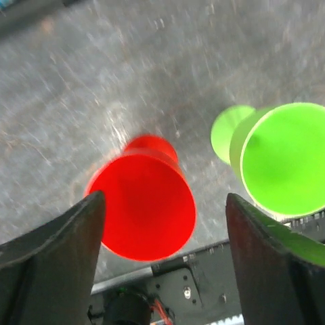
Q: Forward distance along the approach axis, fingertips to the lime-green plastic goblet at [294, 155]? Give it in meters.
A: 0.095 meters
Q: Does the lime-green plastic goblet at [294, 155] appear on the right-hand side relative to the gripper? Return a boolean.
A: true
